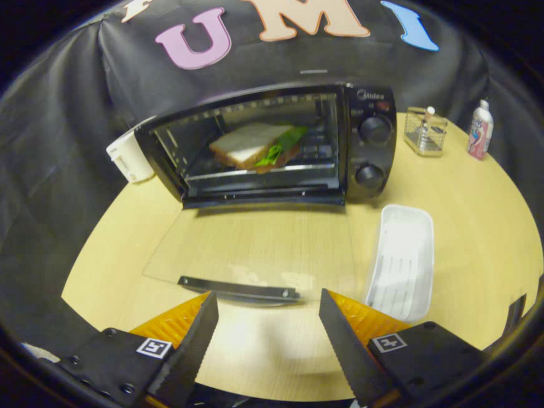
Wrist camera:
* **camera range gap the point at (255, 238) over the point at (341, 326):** 8.0 inches
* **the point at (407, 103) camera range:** 20.4 inches
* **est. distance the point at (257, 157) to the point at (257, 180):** 2.0 inches
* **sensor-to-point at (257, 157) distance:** 10.5 inches
